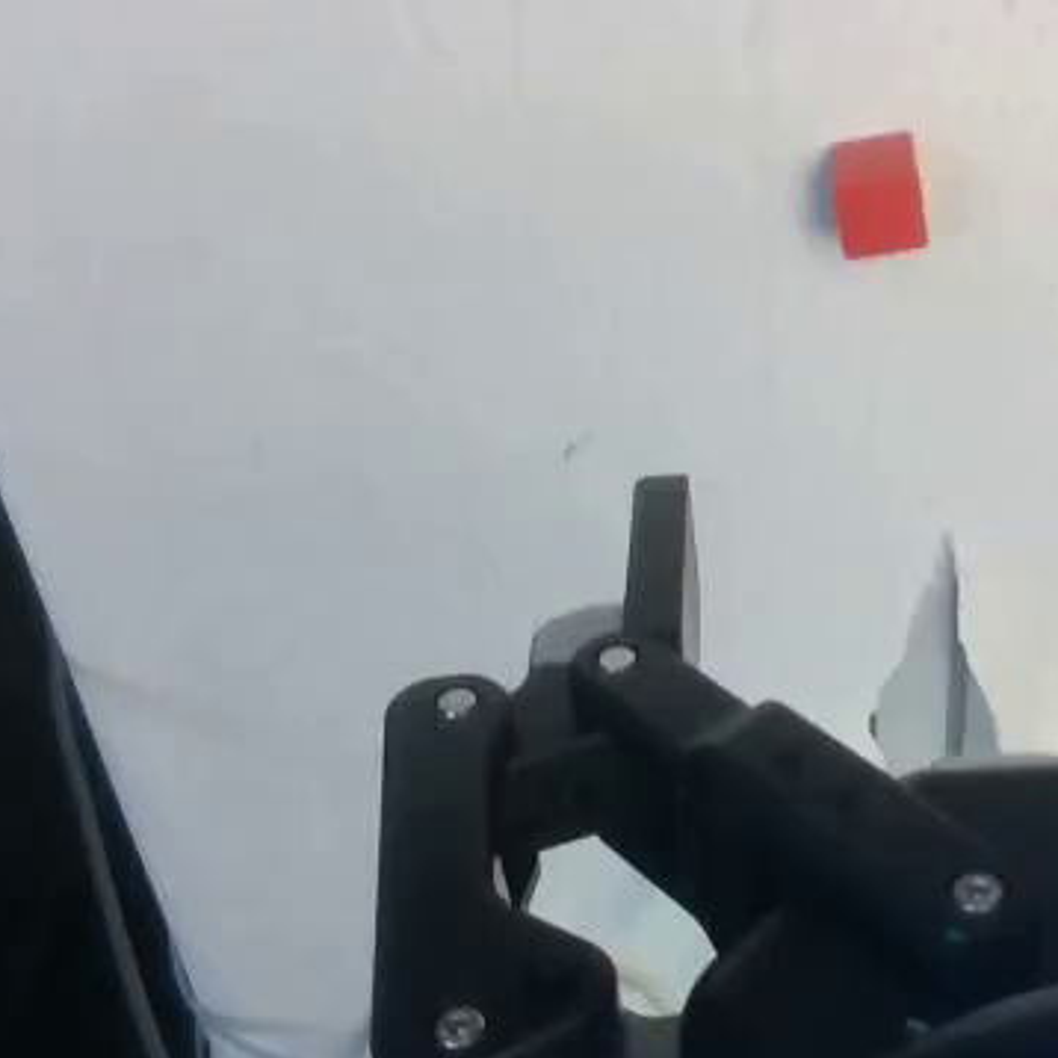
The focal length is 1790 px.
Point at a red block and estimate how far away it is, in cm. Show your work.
Location: (876, 169)
Endpoints: (868, 140), (886, 251)
Apparent size = √((886 - 868)² + (251 - 140)²) = 112 px
Real size ≈ 3.7 cm
Distance from the camera = focal length · real size / apparent size = 1790 · 3.7 / 112 = 59.1 cm
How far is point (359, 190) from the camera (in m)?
0.627
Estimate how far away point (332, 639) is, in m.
0.766
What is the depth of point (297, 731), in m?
0.804
